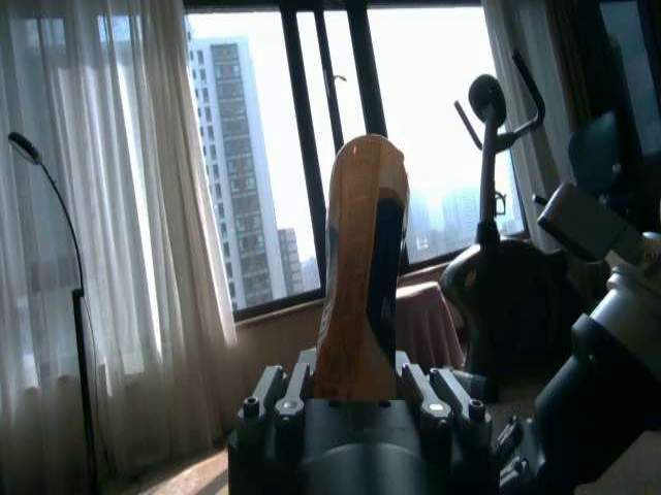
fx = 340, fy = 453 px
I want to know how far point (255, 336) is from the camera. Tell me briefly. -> The camera is 226 cm from point (255, 336).
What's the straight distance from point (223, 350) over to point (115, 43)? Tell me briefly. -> Around 163 cm.
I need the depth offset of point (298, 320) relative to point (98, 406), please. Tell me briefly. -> The gap is 48 cm.
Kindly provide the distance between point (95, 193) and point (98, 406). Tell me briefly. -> About 94 cm.
